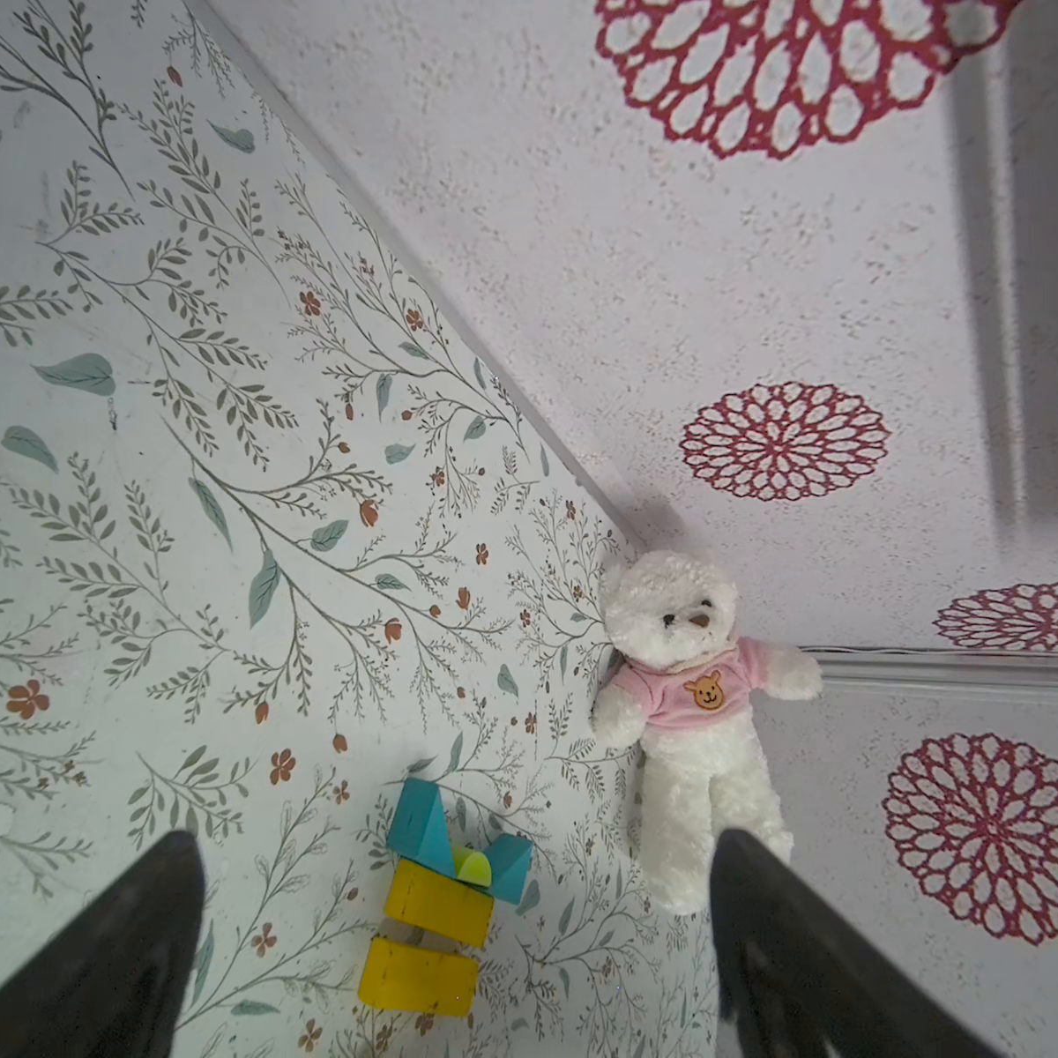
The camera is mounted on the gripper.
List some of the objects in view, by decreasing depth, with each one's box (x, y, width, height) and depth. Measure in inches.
1. white teddy bear: [592, 551, 230, 363], 22.6 in
2. teal block: [484, 834, 49, 71], 16.9 in
3. yellow block: [454, 848, 38, 41], 15.4 in
4. teal block: [386, 778, 70, 100], 14.6 in
5. yellow block: [385, 859, 110, 88], 14.5 in
6. yellow block: [358, 937, 121, 80], 13.9 in

